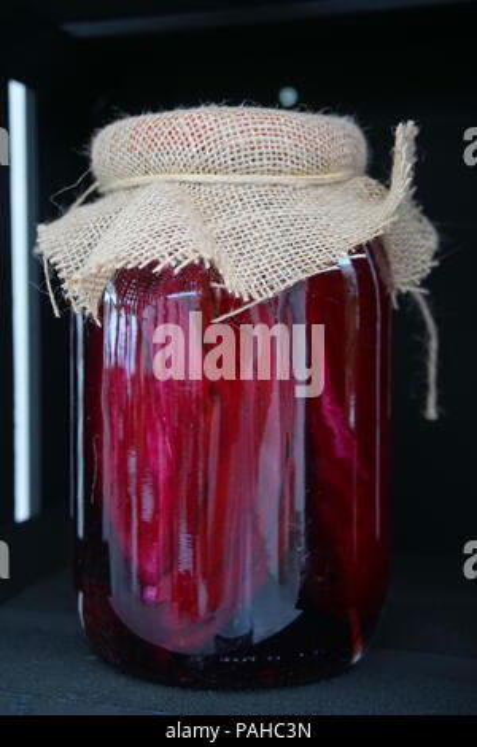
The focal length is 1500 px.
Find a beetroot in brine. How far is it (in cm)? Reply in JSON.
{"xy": [234, 388], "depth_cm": 54.0}
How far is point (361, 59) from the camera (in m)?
0.677
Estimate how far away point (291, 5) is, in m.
0.634
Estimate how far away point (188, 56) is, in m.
0.689
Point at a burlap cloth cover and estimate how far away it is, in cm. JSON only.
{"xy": [237, 202], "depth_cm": 54.6}
